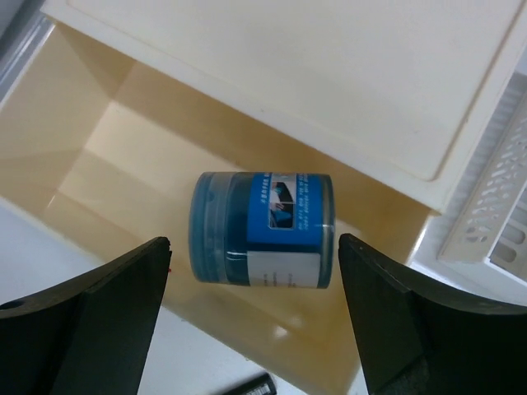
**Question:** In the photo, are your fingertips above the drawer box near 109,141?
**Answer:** No.

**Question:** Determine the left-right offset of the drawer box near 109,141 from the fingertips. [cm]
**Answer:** Left: 11.6 cm.

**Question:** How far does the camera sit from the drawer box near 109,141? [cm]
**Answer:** 25.3 cm.

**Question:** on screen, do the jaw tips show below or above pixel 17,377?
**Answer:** Above.

